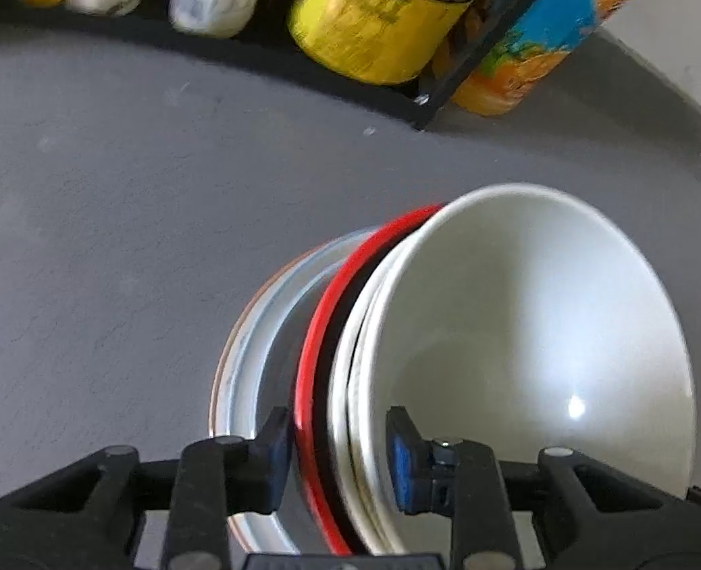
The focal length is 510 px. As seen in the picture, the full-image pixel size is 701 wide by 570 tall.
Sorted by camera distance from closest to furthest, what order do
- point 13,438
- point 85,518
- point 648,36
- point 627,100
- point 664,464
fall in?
point 85,518 → point 664,464 → point 13,438 → point 648,36 → point 627,100

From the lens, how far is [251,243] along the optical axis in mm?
264

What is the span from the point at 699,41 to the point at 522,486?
0.596m

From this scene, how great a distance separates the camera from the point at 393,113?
32.9cm

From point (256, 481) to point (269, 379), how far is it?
107 millimetres

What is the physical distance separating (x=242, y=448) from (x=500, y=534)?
0.184 feet

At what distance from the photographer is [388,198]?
0.311m

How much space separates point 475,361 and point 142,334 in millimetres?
155

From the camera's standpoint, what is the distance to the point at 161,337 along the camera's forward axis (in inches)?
9.01

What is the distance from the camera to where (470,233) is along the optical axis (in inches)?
6.82

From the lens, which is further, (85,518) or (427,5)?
(427,5)

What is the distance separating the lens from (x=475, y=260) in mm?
187

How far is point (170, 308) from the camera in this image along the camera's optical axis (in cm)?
23.5

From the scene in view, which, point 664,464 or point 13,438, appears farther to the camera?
point 13,438

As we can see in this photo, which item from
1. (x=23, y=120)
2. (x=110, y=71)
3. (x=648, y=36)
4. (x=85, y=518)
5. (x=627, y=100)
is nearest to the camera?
(x=85, y=518)

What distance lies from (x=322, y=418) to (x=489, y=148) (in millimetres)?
297

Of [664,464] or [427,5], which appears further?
[427,5]

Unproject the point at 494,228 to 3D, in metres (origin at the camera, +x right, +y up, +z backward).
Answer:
(0.053, 0.021, -0.176)

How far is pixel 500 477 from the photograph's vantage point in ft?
0.277

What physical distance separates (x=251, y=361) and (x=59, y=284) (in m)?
0.108

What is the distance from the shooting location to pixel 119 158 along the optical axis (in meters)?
0.250

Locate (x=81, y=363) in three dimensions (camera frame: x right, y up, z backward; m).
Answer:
(-0.127, -0.037, -0.208)

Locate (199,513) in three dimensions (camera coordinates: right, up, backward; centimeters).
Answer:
(-2.4, -3.6, -7.0)
